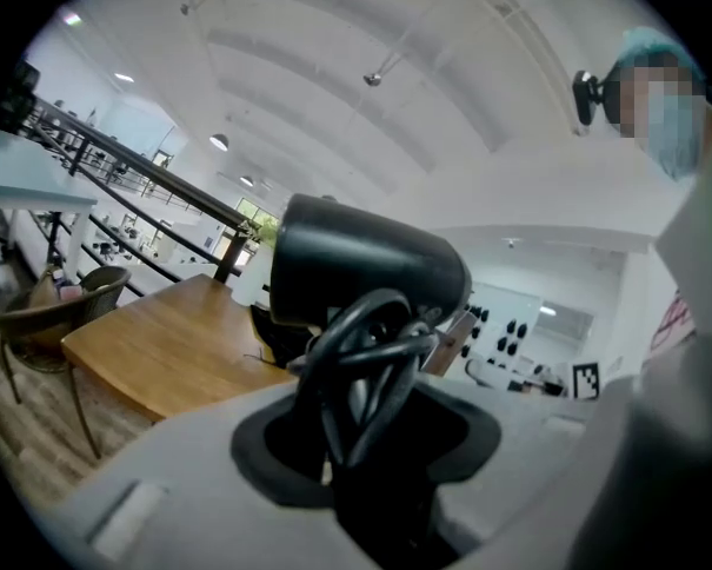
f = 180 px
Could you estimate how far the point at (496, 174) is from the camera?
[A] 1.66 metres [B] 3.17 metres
[A]
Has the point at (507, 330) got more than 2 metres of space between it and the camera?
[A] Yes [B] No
[A]
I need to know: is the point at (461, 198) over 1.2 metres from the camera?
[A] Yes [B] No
[A]
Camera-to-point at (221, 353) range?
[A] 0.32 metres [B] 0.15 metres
[A]
